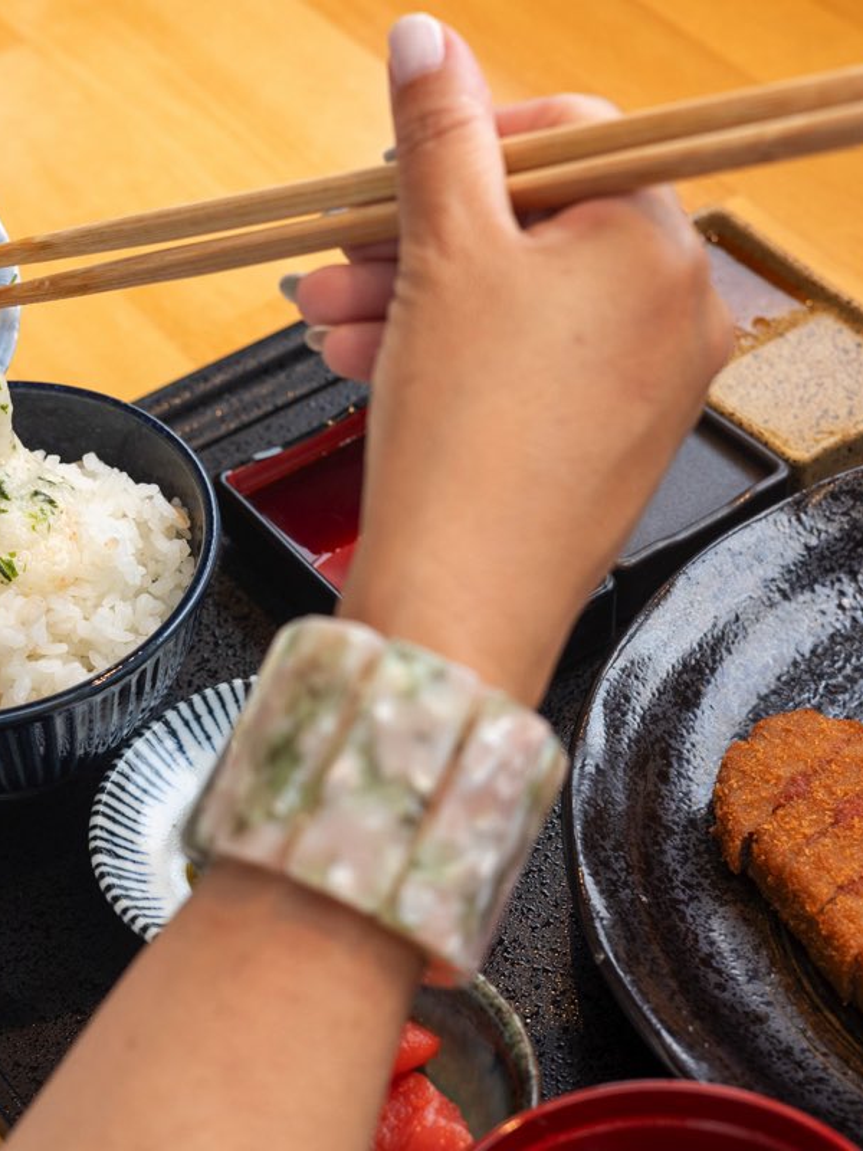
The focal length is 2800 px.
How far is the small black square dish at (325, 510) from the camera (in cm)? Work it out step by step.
Edges: (220, 478), (776, 488)
Physical size ~ 14.8 cm
Apparent size = sqrt((776 - 220)**2 + (488 - 478)**2) = 556 px
Depth = focal length * physical size / apparent size = 2800 * 14.8 / 556 = 74.5 cm
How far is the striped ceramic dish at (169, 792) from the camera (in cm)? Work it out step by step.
Edges: (221, 682), (144, 940)
Physical size ~ 6.5 cm
Apparent size = sqrt((221 - 144)**2 + (940 - 682)**2) = 269 px
Depth = focal length * physical size / apparent size = 2800 * 6.5 / 269 = 67.7 cm
